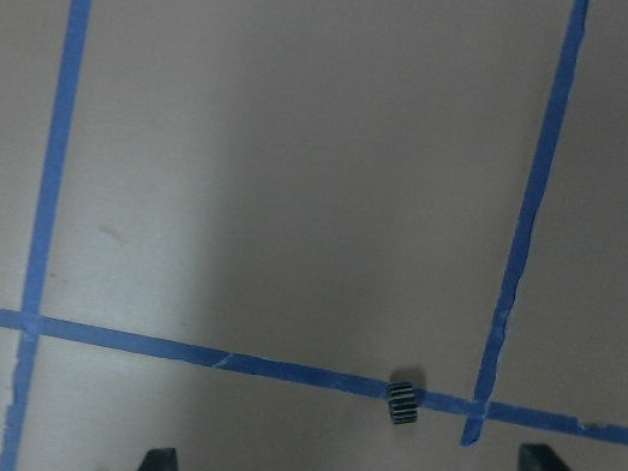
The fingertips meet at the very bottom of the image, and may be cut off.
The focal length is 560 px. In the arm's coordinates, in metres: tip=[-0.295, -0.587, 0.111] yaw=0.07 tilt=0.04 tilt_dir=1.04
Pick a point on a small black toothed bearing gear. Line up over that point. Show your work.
Small black toothed bearing gear: at (402, 406)
Going straight down, the gripper lands at: (321, 345)
Gap right in the image: about 0.043 m
Gap up in the image: about -0.034 m
Image right, in the arm's axes = (cos(yaw), sin(yaw)) = (cos(0.07), sin(0.07)) = (0.998, 0.070)
Image up, in the arm's axes = (-sin(yaw), cos(yaw)) = (-0.070, 0.998)
Move = gap right * image right + gap up * image up = 0.043 * (0.998, 0.070) + (-0.034) * (-0.070, 0.998) = (0.045, -0.031) m
Target = tip + move = (-0.295, -0.587) + (0.045, -0.031) = (-0.250, -0.618) m
Distance to move = sqrt(0.045^2 + (-0.031)^2) = 0.055 m
Lined up before moving (within 0.02 m)? 0.055 >= 0.02, so no
